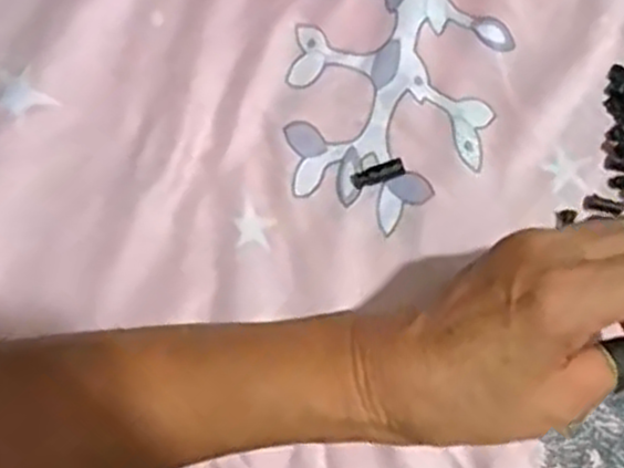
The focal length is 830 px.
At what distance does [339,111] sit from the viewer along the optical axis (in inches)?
17.14

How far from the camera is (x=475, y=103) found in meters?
0.423

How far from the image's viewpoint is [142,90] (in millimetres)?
454

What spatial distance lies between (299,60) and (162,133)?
0.260 feet

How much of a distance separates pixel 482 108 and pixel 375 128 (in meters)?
0.056

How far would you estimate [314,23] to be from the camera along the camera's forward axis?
45.4 cm

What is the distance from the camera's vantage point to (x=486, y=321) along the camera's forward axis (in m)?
0.285

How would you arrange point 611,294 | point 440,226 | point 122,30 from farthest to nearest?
point 122,30, point 440,226, point 611,294

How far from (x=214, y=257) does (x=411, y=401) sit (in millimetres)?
156

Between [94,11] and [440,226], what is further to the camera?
[94,11]

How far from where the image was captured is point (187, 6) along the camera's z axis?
1.529 feet

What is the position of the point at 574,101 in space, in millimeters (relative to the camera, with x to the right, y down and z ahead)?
(135, -69, 415)

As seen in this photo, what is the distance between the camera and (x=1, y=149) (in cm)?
44.9

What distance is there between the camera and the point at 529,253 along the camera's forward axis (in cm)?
28.7

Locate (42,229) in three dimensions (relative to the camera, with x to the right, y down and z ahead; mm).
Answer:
(-128, -1, 435)

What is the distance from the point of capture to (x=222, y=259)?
417 millimetres

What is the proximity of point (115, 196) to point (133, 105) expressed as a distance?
0.050 m

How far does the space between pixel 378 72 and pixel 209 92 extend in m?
0.088

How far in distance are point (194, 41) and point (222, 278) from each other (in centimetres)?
13.1

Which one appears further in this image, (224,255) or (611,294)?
(224,255)

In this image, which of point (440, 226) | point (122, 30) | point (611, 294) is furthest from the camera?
point (122, 30)

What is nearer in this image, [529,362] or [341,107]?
[529,362]

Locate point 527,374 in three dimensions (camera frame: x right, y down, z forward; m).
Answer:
(0.076, 0.050, 0.285)
